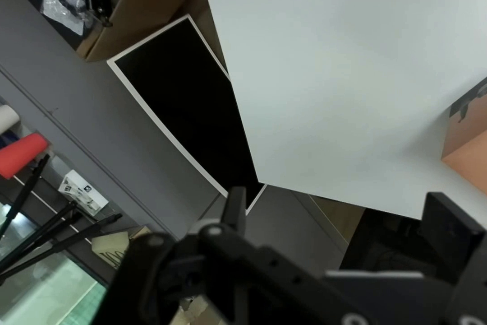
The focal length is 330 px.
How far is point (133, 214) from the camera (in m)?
1.280
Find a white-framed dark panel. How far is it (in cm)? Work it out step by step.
Location: (181, 104)
Opposite edges: (147, 37), (256, 200)
Apparent size = √((256 − 147)² + (200 − 37)²) = 196 px
True size ≈ 80.0 cm
Depth = focal length × true size / apparent size = 330 × 80.0 / 196 = 134.7 cm
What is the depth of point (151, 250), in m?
0.101
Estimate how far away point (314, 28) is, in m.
0.483
